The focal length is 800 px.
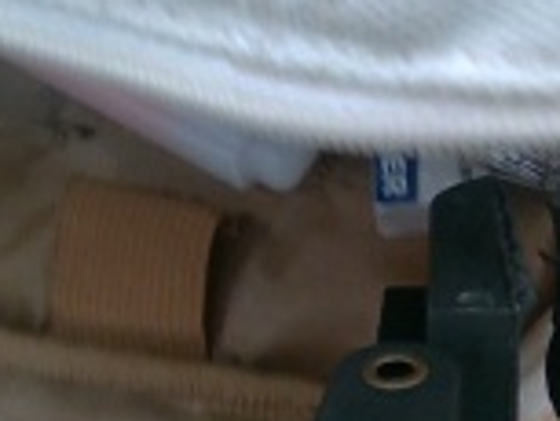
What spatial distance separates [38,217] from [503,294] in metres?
0.087

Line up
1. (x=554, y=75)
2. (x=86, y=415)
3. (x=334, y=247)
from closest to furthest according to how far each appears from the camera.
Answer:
1. (x=554, y=75)
2. (x=334, y=247)
3. (x=86, y=415)

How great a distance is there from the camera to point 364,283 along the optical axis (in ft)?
0.357

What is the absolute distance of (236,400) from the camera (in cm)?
10.7

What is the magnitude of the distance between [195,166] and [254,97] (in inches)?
2.38

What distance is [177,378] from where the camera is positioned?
119 mm

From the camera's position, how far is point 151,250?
13.1cm

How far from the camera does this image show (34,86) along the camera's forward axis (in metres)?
0.137

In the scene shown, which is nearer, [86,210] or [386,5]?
[386,5]

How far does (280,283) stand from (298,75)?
0.056 m

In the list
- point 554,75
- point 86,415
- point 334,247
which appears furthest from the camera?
point 86,415

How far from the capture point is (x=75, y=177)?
0.132m

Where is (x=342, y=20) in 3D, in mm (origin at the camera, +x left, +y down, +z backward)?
(-5, -15, -63)

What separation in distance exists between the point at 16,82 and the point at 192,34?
0.089 meters

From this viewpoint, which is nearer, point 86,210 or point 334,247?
point 334,247

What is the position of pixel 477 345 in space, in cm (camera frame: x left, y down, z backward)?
(-1.8, 1.2, -7.1)

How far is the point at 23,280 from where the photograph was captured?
0.453ft

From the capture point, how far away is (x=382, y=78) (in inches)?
2.41

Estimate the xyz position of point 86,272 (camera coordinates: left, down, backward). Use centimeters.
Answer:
(2.9, 1.0, -13.4)

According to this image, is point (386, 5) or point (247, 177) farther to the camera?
point (247, 177)

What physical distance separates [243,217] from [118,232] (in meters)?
0.023

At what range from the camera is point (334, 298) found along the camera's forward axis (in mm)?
109
